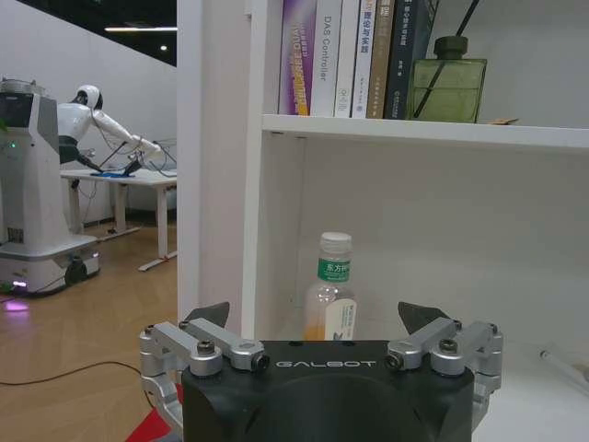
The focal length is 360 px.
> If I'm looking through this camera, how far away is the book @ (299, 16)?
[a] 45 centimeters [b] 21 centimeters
a
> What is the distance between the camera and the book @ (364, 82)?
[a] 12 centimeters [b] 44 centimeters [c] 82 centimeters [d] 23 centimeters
b
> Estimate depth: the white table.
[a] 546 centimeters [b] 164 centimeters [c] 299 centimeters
c
